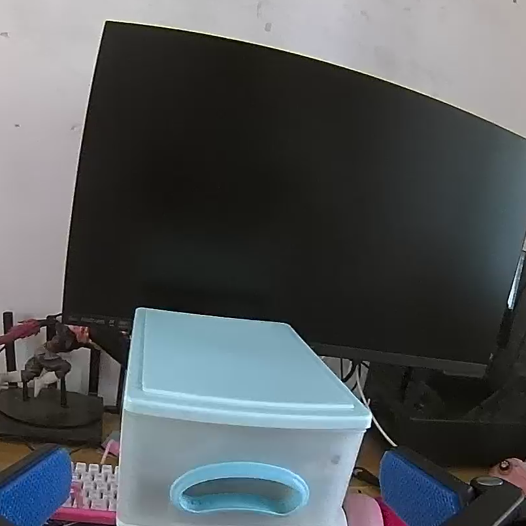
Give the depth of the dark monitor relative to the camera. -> I'd say 51.5 cm.
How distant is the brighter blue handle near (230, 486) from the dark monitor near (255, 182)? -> ~33.6 cm
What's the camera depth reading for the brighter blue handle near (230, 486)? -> Somewhere near 31.3 cm.
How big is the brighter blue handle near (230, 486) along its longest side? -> About 9.0 cm, I think.
